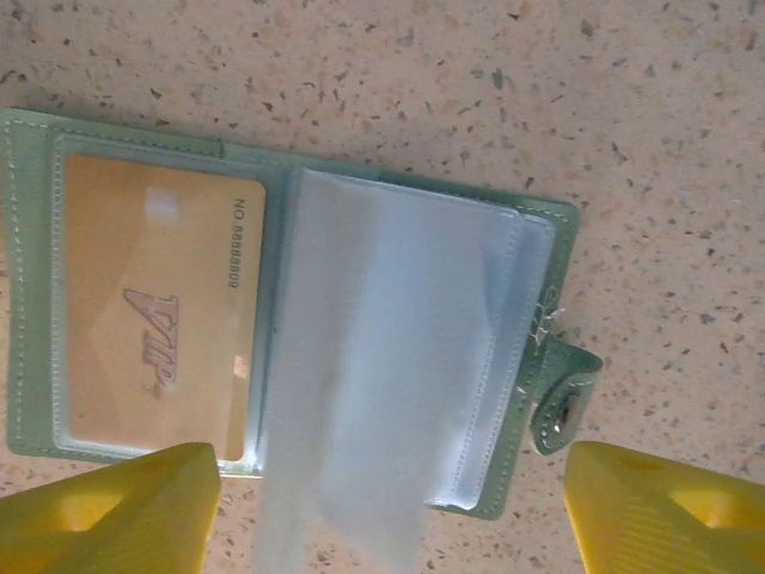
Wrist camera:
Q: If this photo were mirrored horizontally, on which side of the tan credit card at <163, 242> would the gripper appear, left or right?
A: left
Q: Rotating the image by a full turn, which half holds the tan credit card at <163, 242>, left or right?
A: left
